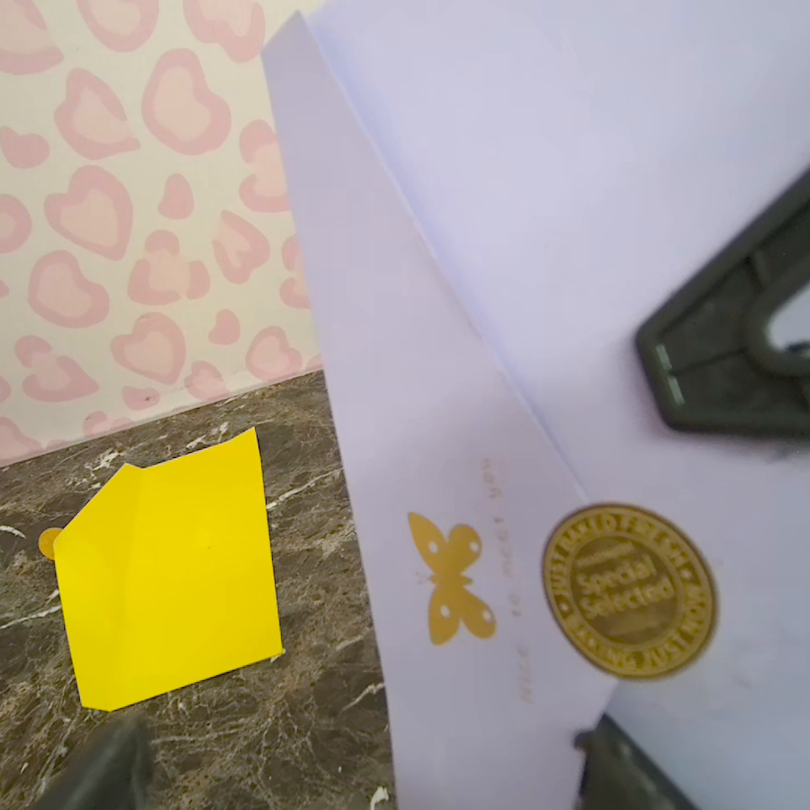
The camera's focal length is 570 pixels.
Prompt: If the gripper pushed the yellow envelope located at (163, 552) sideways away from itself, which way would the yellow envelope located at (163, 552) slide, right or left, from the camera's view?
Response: left

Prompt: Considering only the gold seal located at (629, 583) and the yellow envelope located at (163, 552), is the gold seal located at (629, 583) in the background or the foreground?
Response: the foreground

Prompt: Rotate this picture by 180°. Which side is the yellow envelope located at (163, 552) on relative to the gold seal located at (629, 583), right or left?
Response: right

